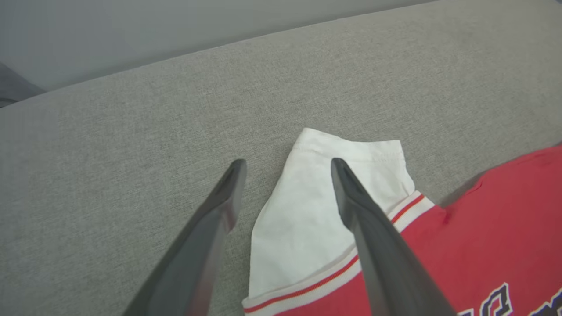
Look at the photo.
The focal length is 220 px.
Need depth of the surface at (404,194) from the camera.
About 17.8 centimetres.
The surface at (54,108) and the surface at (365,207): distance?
About 26.8 centimetres apart.
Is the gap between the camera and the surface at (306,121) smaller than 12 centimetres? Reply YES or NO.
NO
